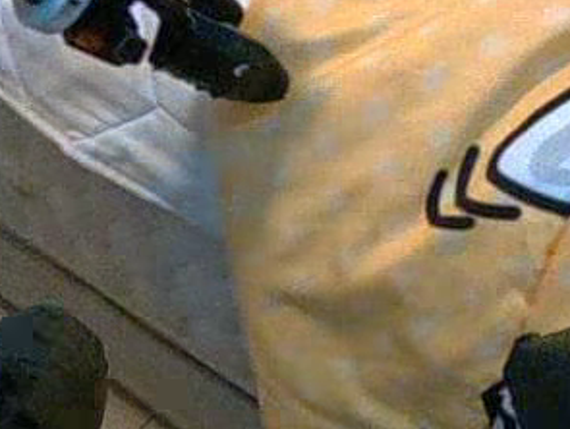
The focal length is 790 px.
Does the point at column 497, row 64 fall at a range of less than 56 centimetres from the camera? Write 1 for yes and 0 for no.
1

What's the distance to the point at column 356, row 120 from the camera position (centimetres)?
approx. 35.6 centimetres

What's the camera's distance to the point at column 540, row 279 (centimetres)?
approx. 32.0 centimetres

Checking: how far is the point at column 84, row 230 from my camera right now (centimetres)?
approx. 65.6 centimetres

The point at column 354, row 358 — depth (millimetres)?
approx. 378 millimetres

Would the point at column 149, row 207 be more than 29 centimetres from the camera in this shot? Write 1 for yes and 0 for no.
1

